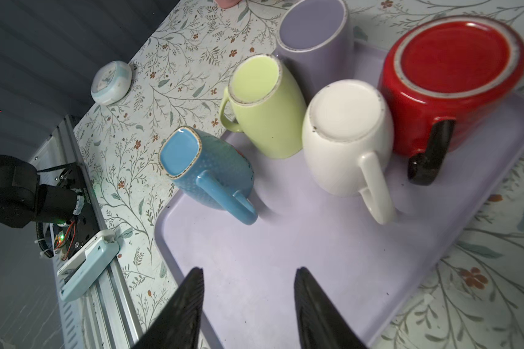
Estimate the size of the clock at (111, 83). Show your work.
Physical size ~ 10.3 cm
Opposite edges: (104, 105), (119, 60)
Size in pixels = sqrt((119 - 104)**2 + (105 - 60)**2) = 47 px
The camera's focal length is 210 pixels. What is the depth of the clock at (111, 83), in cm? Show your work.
Depth = focal length * physical size / size in pixels = 210 * 10.3 / 47 = 46.0 cm
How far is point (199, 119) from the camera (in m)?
0.364
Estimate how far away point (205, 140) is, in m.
0.207
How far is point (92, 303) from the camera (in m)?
0.325
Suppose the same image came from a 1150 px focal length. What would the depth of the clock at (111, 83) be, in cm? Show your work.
Depth = focal length * physical size / size in pixels = 1150 * 10.3 / 47 = 252.0 cm
